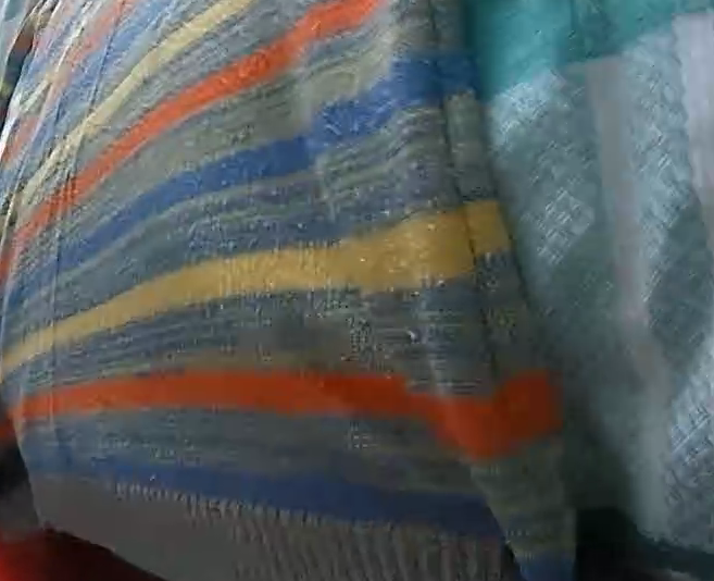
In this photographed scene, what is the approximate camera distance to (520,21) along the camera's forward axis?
0.107m

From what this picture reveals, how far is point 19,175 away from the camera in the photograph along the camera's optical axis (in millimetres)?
338

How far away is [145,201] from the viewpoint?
20.1cm

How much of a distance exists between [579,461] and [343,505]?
58 millimetres

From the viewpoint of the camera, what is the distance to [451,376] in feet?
0.341

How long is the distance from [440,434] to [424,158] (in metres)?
0.047

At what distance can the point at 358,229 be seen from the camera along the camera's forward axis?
0.408ft

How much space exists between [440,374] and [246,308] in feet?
0.210

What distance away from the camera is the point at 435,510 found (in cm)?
12.1

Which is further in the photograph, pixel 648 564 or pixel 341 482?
pixel 341 482

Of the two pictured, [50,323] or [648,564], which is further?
[50,323]

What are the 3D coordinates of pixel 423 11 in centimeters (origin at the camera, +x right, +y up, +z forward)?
(0.9, 5.1, 11.7)

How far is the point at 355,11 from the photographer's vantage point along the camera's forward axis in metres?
0.133

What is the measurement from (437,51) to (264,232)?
58 millimetres

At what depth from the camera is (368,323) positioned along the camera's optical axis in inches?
4.84

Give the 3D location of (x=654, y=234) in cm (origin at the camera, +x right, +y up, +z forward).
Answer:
(4.1, 0.8, 8.7)

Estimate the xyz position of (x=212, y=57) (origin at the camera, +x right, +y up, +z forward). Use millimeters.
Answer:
(-45, 66, 183)

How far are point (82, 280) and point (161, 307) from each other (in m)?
0.069

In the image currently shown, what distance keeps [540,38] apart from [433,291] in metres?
0.045

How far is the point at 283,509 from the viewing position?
0.506ft

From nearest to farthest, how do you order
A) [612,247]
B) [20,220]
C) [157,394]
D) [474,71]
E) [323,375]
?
1. [612,247]
2. [474,71]
3. [323,375]
4. [157,394]
5. [20,220]

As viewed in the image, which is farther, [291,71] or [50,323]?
[50,323]

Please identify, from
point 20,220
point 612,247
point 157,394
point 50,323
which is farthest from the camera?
point 20,220
